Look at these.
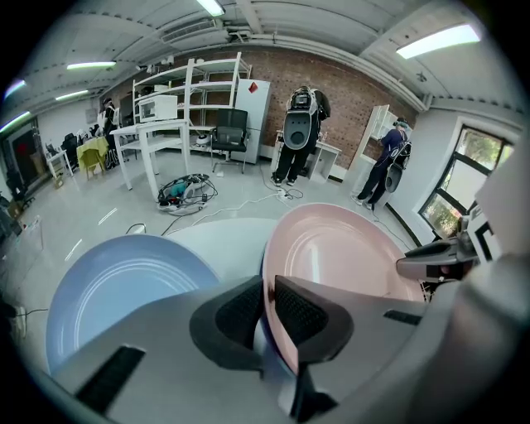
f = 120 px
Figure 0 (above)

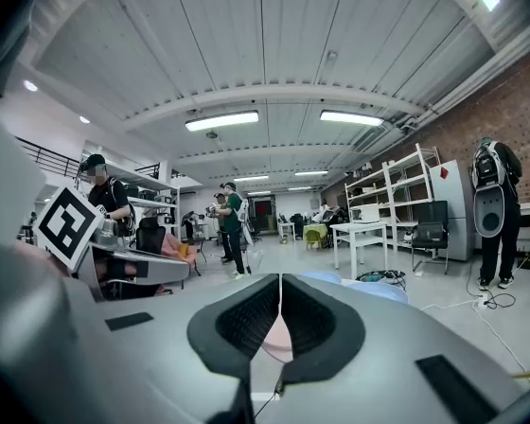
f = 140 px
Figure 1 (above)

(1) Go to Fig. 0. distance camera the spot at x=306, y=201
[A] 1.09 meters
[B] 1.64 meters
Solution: B
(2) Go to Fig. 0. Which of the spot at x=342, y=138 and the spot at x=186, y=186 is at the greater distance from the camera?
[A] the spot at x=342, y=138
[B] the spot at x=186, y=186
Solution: A
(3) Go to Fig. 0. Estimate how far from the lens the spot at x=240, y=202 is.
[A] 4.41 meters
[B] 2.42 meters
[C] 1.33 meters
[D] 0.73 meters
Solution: C
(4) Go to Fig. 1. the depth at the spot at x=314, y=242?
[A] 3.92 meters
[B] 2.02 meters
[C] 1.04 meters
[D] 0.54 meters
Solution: A
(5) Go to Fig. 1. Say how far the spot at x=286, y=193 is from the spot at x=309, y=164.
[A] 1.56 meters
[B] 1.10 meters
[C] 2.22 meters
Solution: A
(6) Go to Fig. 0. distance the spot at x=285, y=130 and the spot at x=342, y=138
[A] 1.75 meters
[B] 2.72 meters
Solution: A
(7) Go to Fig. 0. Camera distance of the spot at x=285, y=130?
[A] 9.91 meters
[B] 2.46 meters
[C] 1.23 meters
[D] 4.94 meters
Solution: C
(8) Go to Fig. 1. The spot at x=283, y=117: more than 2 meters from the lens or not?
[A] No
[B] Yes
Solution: B
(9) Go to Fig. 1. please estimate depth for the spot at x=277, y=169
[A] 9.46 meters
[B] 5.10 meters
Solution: B
